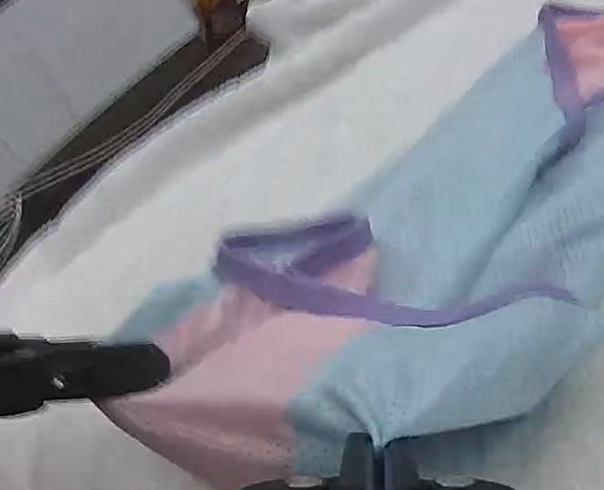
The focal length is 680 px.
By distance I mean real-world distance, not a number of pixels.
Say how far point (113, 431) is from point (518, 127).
25.1 centimeters
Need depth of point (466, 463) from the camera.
19.8 centimeters
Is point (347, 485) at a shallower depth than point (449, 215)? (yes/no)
Yes
